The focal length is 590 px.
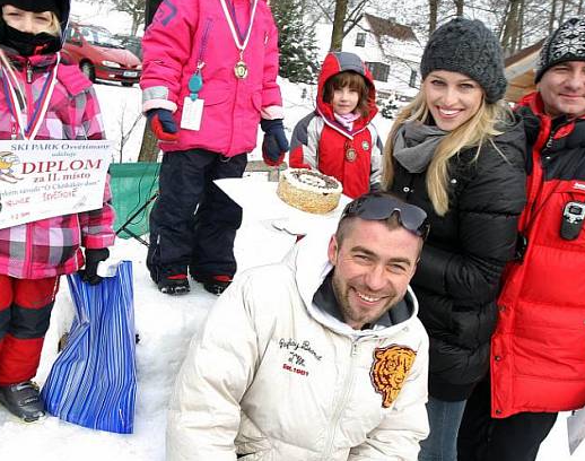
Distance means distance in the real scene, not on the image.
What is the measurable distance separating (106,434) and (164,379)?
53 cm

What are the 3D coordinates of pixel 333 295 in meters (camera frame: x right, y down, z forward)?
(0.14, 0.22, 2.03)

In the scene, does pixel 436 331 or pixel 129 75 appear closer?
pixel 436 331

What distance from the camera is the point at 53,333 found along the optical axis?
314 cm

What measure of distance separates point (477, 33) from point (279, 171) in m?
1.22

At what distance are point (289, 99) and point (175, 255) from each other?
17771 mm

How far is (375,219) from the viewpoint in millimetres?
1900

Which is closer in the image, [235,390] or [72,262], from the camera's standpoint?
[235,390]

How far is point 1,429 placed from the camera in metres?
2.37

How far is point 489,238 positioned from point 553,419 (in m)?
0.91

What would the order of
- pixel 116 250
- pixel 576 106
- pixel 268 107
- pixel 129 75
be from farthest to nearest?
1. pixel 129 75
2. pixel 116 250
3. pixel 268 107
4. pixel 576 106

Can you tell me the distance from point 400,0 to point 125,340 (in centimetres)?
1229

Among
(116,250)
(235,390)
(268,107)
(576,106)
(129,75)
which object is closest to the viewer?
(235,390)

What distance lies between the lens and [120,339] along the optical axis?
261cm

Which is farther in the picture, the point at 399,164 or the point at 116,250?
the point at 116,250

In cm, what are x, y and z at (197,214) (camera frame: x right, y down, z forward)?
(-56, -9, 348)

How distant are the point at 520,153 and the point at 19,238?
6.18 ft

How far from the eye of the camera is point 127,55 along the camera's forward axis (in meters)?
17.1

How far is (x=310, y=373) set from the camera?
1905mm

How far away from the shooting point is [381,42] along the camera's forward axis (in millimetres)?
13147

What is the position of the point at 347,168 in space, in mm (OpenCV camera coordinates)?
(321, -356, 3521)

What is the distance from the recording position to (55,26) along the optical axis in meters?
2.25

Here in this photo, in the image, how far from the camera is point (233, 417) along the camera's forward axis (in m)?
1.84
